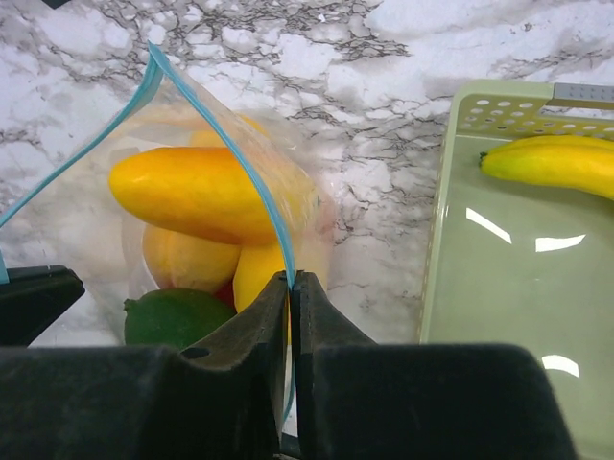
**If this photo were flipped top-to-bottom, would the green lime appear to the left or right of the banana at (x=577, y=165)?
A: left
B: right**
A: left

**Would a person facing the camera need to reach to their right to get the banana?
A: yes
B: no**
B: no

